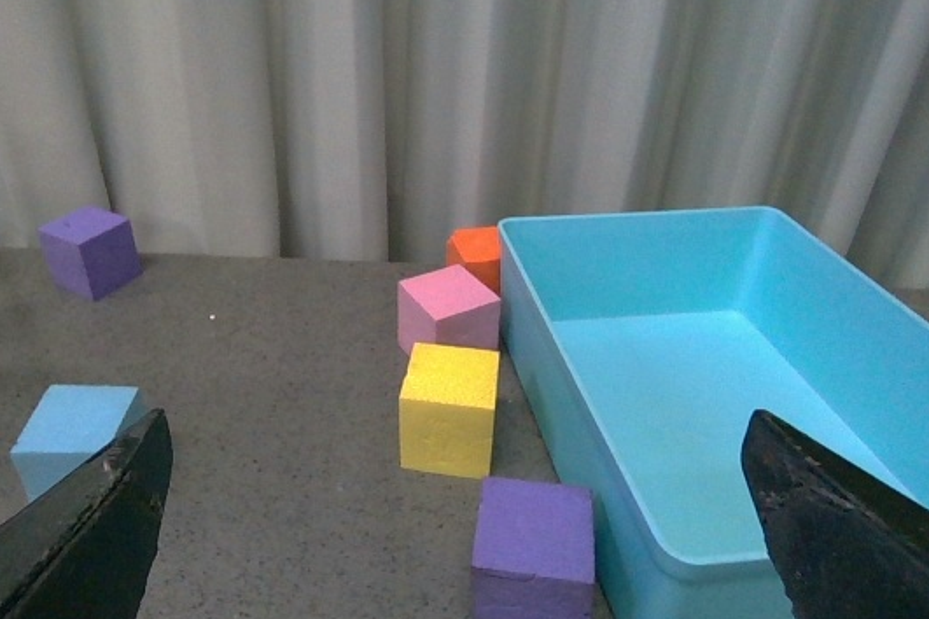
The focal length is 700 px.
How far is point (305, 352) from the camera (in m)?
0.580
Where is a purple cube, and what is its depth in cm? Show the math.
Location: (534, 535)
Edge pixels: (473, 560), (594, 572)
Size in pixels = √((594 − 473)² + (572 − 560)²) = 122 px
Actual size ≈ 5.7 cm
Distance = focal length × actual size ÷ size in pixels = 700 × 5.7 ÷ 122 = 32.7 cm
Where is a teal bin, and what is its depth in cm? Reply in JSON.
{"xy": [655, 326], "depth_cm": 60.5}
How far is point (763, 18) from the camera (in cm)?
59.8
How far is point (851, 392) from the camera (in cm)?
49.0
